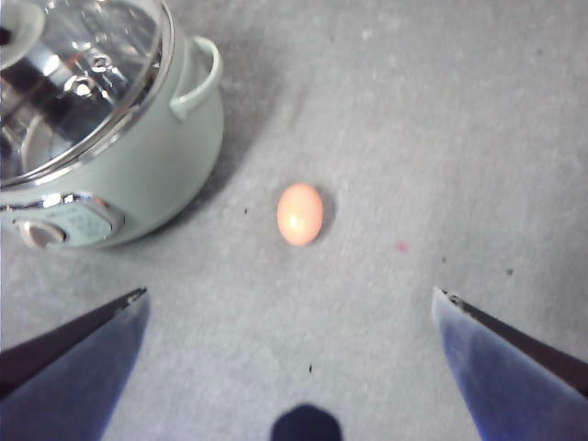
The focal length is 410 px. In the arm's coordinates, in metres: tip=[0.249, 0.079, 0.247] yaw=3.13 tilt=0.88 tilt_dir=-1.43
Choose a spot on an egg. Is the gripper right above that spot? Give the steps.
Egg: at (299, 213)
Going straight down, the gripper lands at: (347, 386)
Error right in the picture ≈ -0.034 m
Error up in the picture ≈ 0.139 m
Picture right, in the arm's axes = (cos(yaw), sin(yaw)) = (cos(3.13), sin(3.13)) = (-1.000, 0.012)
Picture up, in the arm's axes = (-sin(yaw), cos(yaw)) = (-0.012, -1.000)
Move = error right × picture right + error up × picture up = -0.034 × (-1.000, 0.012) + 0.139 × (-0.012, -1.000) = (0.032, -0.139) m
Target = tip + move = (0.249, 0.079) + (0.032, -0.139) = (0.281, -0.060) m
Distance to move = √(0.032² + (-0.139)²) = 0.143 m
Lined up (within 0.02 m)? 0.143 ≥ 0.02, so no
